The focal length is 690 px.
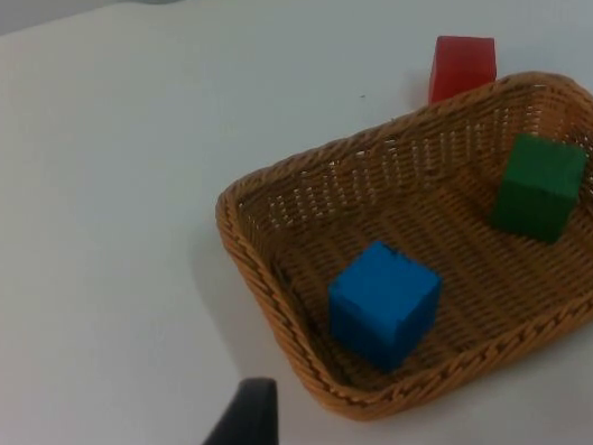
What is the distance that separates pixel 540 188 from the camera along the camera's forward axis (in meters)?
0.455

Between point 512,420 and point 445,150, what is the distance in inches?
8.09

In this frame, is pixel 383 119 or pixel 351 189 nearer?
pixel 351 189

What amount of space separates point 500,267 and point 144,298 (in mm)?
248

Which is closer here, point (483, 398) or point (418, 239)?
point (483, 398)

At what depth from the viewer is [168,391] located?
1.406ft

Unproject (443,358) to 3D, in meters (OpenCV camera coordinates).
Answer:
(0.092, 0.085, 0.430)

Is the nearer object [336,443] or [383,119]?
[336,443]

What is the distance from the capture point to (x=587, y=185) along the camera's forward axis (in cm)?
51.2

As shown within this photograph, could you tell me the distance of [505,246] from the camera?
1.609 ft

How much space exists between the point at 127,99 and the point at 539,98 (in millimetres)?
352

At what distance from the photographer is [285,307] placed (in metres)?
0.393

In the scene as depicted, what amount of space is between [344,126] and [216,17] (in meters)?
0.213

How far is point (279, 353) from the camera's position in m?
0.445

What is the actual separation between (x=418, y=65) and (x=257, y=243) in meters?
0.289

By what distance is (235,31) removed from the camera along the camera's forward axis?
69.6 centimetres

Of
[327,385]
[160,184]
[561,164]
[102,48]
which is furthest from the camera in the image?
[102,48]

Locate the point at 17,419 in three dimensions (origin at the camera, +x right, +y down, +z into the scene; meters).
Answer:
(-0.169, 0.120, 0.418)

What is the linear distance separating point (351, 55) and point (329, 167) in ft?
0.733

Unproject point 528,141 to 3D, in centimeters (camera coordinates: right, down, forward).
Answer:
(16.1, -5.6, 48.3)

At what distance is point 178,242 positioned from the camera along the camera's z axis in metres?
0.511

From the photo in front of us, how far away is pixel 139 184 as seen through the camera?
55.2 cm

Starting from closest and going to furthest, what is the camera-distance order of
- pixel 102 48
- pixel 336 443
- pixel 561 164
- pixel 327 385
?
pixel 327 385
pixel 336 443
pixel 561 164
pixel 102 48
